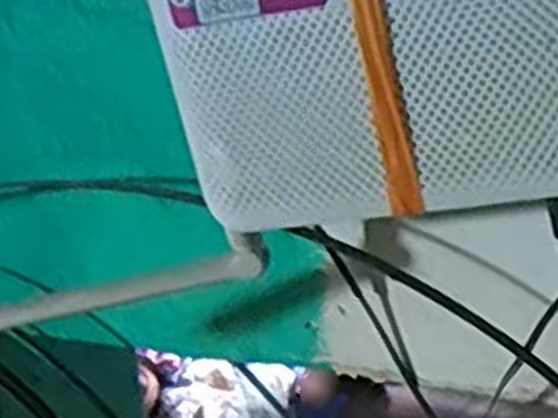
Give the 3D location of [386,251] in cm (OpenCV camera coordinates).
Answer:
(4.5, 1.8, 41.4)

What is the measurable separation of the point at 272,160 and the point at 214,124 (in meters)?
0.02

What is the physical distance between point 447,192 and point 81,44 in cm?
20.5

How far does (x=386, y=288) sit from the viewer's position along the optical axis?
423mm

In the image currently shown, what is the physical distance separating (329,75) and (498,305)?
130 millimetres

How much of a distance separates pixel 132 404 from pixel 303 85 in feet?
1.28

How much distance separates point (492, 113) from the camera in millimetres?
324

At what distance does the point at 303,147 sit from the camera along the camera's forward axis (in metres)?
0.36

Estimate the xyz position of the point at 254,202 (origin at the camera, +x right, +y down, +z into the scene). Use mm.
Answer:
(-8, -3, 372)

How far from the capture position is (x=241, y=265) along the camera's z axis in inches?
15.41

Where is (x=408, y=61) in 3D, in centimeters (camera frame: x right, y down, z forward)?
(4.3, -4.9, 32.6)

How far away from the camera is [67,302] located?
404 millimetres

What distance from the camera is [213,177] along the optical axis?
1.232ft

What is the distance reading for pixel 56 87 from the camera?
0.49m

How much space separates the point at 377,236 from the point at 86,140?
0.502ft

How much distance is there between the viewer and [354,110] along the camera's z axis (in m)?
0.35

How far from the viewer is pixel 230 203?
1.229 ft

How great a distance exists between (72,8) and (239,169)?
138 mm
